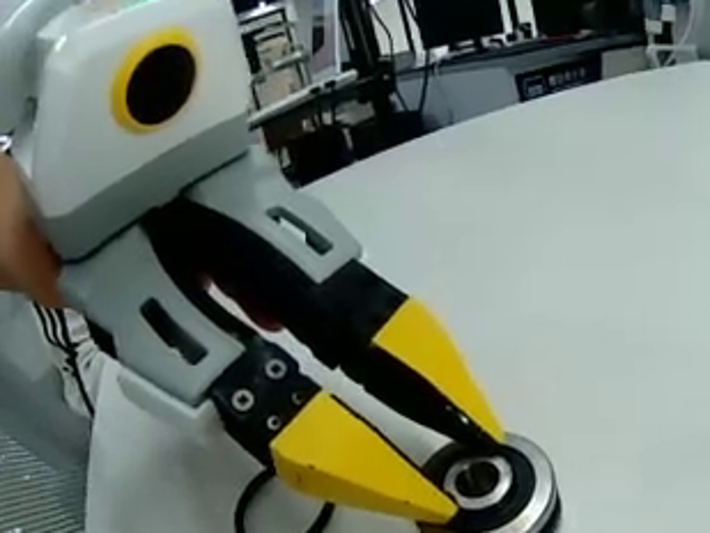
Prompt: What's farther from the viewpoint: pixel [159, 196] or pixel [587, 40]? Answer in JSON.
Response: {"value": "pixel [587, 40]"}

Prompt: What is the true 3D distance from pixel [428, 329] to pixel [159, 196] in cm? Answer in JSON.
Response: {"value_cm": 8.7}

Prompt: What is the depth separation between pixel [313, 467] and pixel [428, 329], the farther of the two in cm? Answer in JSON.
Response: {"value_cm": 2.9}

